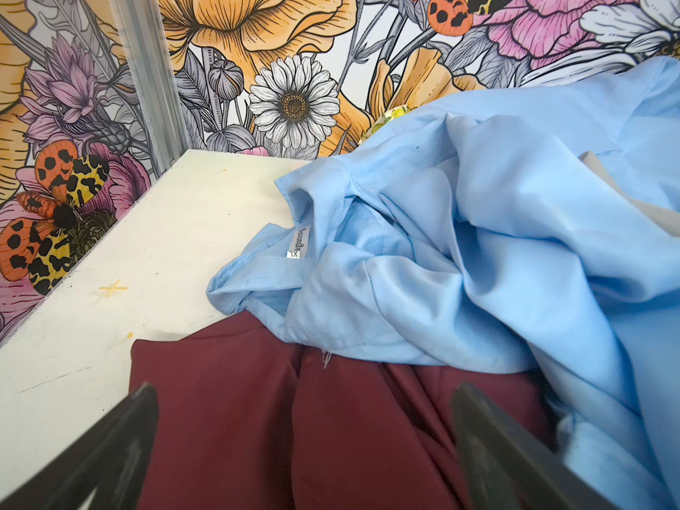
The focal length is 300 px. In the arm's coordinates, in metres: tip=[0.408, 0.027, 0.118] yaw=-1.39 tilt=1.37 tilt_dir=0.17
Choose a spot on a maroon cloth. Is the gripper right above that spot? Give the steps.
Maroon cloth: at (285, 430)
Where the gripper would land: (302, 481)
Error right in the picture ≈ -0.010 m
Error up in the picture ≈ 0.025 m
Picture right, in the arm's axes = (cos(yaw), sin(yaw)) = (cos(-1.39), sin(-1.39)) = (0.180, -0.984)
Picture up, in the arm's axes = (-sin(yaw), cos(yaw)) = (0.984, 0.180)
Move = error right × picture right + error up × picture up = -0.010 × (0.180, -0.984) + 0.025 × (0.984, 0.180) = (0.023, 0.014) m
Target = tip + move = (0.408, 0.027) + (0.023, 0.014) = (0.431, 0.041) m
Distance to move = √(0.023² + 0.014²) = 0.027 m
Lined up (within 0.02 m)? 0.027 ≥ 0.02, so no
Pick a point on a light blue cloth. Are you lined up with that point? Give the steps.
Light blue cloth: at (482, 261)
Where the gripper would land: (302, 481)
Error right in the picture ≈ 0.083 m
Error up in the picture ≈ 0.059 m
Picture right, in the arm's axes = (cos(yaw), sin(yaw)) = (cos(-1.39), sin(-1.39)) = (0.180, -0.984)
Picture up, in the arm's axes = (-sin(yaw), cos(yaw)) = (0.984, 0.180)
Move = error right × picture right + error up × picture up = 0.083 × (0.180, -0.984) + 0.059 × (0.984, 0.180) = (0.073, -0.071) m
Target = tip + move = (0.408, 0.027) + (0.073, -0.071) = (0.481, -0.044) m
Distance to move = √(0.073² + (-0.071)²) = 0.102 m
Lined up (within 0.02 m)? 0.102 ≥ 0.02, so no
